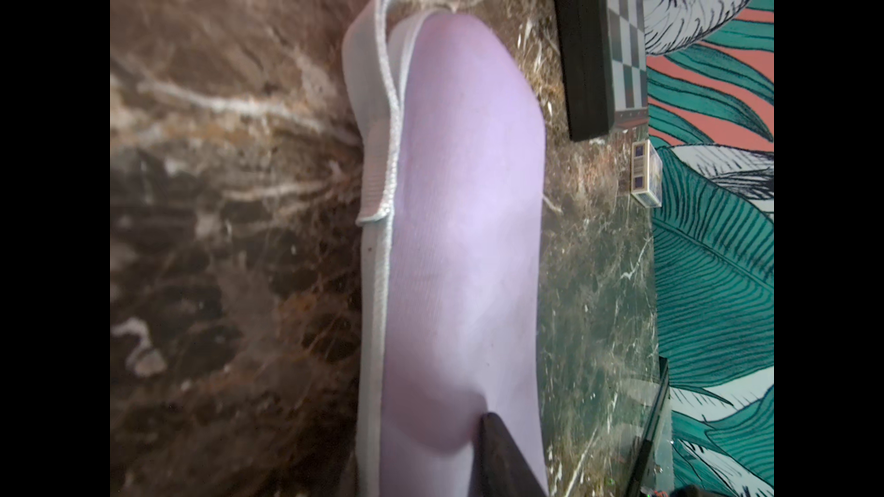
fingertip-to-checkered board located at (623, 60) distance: 297 mm.
